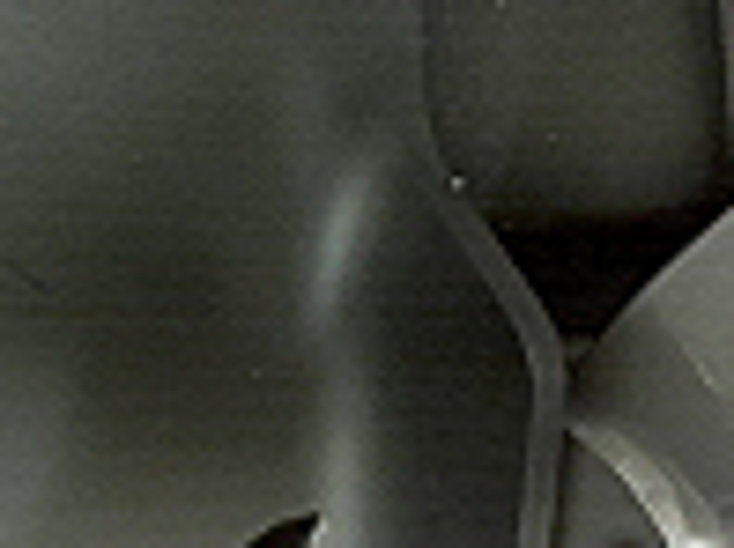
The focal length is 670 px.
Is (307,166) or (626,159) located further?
(626,159)

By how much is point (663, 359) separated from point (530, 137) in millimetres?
113

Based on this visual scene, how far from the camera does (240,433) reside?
0.159 metres

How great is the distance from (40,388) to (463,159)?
0.467 ft

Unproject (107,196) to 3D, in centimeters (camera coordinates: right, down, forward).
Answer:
(-5.2, -1.6, 13.8)

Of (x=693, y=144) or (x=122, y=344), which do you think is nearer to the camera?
(x=122, y=344)

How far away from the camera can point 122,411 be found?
0.143 meters

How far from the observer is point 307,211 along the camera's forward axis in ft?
0.529

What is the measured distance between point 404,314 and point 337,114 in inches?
2.01

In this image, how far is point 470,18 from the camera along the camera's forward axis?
0.214 metres

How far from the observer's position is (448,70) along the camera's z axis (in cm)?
21.2

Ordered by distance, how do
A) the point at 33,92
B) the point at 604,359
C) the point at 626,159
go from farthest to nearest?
1. the point at 626,159
2. the point at 604,359
3. the point at 33,92

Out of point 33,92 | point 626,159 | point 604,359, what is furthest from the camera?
point 626,159

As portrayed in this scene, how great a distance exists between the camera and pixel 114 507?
0.144 metres

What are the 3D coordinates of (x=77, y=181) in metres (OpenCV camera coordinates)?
(-0.057, -0.018, 0.134)

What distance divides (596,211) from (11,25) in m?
0.205

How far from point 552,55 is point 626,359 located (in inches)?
5.10

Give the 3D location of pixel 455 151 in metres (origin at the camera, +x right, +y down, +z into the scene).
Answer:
(0.029, -0.040, 0.218)

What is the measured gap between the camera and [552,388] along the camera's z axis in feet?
0.484

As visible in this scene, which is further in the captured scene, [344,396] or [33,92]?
[344,396]

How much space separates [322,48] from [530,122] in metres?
0.100

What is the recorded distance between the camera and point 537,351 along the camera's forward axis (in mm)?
148

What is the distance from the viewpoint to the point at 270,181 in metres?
0.156
